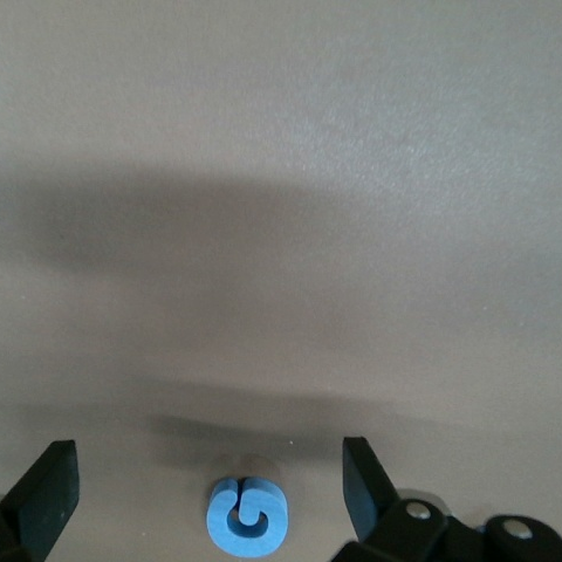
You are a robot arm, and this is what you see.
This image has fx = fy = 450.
What is the full left/right, up/down, forward/back move of the jaws toward the blue letter at 245,516? -> right 0.013 metres, down 0.028 metres, forward 0.002 metres
